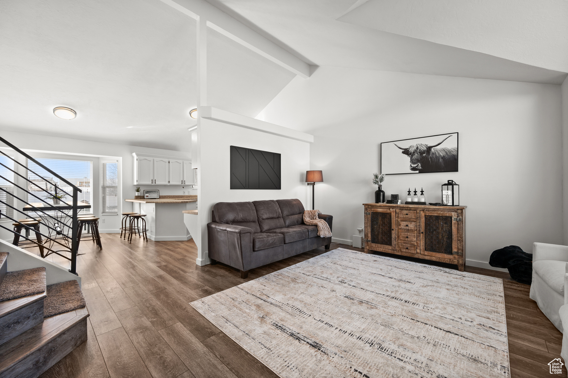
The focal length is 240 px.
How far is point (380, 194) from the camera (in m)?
4.535
